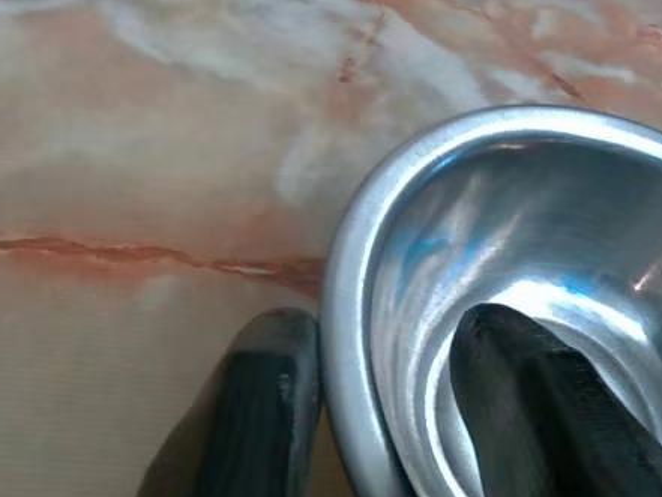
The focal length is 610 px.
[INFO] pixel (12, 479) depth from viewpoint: 11 cm
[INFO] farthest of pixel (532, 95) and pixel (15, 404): pixel (532, 95)
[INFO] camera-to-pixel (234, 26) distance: 21 cm
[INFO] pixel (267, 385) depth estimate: 7 cm
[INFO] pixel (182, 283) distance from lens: 15 cm
